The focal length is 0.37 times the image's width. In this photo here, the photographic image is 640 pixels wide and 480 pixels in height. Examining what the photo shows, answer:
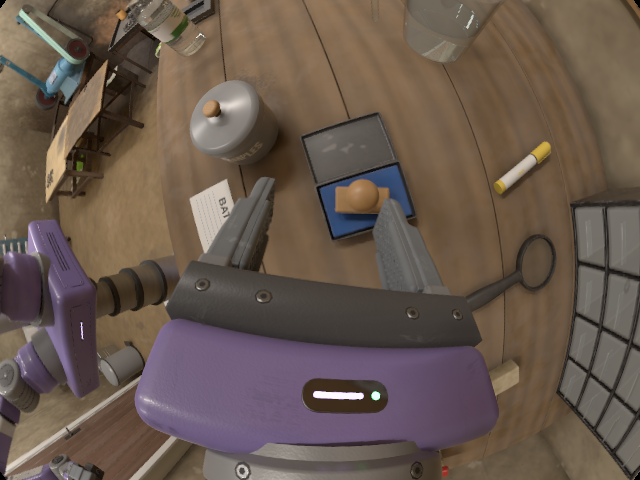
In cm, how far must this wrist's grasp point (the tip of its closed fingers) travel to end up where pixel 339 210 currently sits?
11.7

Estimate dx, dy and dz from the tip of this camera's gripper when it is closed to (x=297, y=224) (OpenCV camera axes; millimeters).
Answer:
(-34, 2, 157)

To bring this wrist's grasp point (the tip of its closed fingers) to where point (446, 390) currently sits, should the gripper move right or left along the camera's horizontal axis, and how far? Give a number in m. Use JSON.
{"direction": "right", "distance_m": 0.027}

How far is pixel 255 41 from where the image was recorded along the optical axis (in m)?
0.294

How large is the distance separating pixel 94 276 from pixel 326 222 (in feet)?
8.426

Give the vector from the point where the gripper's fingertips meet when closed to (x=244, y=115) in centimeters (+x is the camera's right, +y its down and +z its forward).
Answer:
(-8.7, -11.5, 7.5)

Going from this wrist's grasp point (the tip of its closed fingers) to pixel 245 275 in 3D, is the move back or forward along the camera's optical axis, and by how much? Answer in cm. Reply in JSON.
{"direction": "back", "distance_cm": 8.6}

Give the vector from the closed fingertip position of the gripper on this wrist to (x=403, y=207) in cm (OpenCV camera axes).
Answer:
(9.5, -1.7, 11.9)

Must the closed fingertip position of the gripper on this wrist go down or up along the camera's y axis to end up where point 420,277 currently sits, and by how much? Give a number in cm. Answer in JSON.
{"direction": "down", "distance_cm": 3.7}

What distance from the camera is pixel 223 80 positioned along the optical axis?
0.310 meters

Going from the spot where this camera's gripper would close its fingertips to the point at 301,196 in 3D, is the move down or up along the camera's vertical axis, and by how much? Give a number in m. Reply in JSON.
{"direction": "up", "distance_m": 0.035}

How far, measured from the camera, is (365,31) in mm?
264

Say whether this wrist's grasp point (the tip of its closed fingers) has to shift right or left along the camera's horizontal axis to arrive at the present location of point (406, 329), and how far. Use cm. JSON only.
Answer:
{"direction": "right", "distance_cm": 1.9}

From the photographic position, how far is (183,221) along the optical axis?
34.2 cm

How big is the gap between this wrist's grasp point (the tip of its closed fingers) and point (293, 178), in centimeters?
16.8

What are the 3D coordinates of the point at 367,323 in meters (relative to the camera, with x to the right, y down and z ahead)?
(0.013, 0.022, 0.060)

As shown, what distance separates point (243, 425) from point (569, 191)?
1.565 ft

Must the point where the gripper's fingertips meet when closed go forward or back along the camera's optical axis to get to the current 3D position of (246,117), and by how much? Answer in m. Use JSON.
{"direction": "forward", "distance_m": 0.076}

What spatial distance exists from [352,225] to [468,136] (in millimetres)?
205

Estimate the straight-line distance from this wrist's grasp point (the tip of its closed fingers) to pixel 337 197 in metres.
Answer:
0.118
